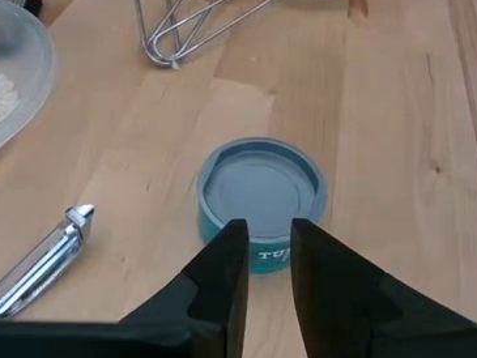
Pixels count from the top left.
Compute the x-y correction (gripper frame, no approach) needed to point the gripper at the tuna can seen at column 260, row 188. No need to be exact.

right: 0.01m, then down: 0.03m

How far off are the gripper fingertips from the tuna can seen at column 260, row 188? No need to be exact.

0.11m

